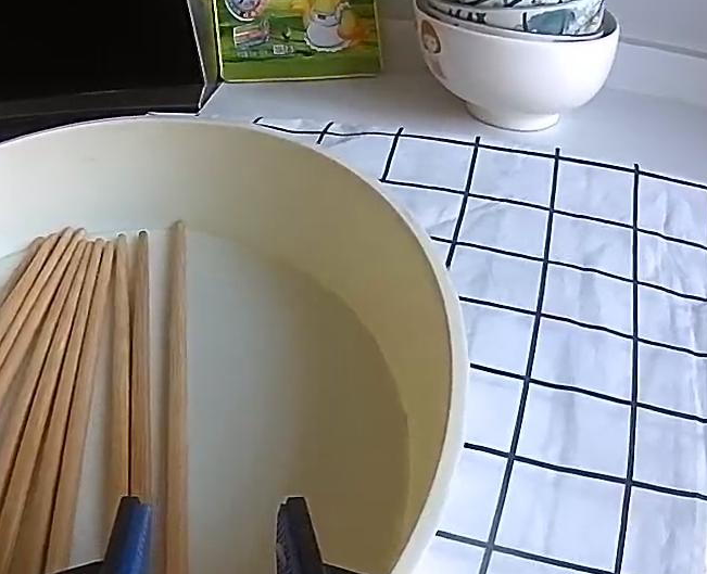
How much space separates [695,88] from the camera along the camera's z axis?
1.522ft

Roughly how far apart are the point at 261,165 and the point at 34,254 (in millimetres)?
119

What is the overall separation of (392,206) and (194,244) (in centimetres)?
11.4

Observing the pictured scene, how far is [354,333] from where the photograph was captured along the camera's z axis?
0.254 m

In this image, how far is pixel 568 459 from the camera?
0.237 metres

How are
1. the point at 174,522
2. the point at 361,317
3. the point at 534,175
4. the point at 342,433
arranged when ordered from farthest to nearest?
1. the point at 534,175
2. the point at 361,317
3. the point at 342,433
4. the point at 174,522

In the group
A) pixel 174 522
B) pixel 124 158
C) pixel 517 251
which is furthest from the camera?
pixel 517 251

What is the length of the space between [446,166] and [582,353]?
0.141m

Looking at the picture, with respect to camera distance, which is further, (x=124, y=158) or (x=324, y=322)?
(x=124, y=158)

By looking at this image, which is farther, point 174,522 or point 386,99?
point 386,99

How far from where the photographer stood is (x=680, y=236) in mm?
330

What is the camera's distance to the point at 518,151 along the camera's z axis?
37.1cm

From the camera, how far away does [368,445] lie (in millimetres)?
217

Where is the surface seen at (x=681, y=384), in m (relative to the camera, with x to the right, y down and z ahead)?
(0.143, 0.037, 0.262)

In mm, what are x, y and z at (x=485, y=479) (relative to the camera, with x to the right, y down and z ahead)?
(50, 67, 232)

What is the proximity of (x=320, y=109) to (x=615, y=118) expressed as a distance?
21.1cm

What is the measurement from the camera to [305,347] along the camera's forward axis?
25.0 centimetres

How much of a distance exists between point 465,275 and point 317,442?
13.0cm

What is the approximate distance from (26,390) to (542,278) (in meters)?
0.234

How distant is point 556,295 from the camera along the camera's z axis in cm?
30.3

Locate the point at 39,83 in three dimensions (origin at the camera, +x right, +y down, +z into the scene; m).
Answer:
(-0.249, -0.176, 0.490)

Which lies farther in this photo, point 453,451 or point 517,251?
point 517,251

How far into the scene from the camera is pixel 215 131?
27.2 cm
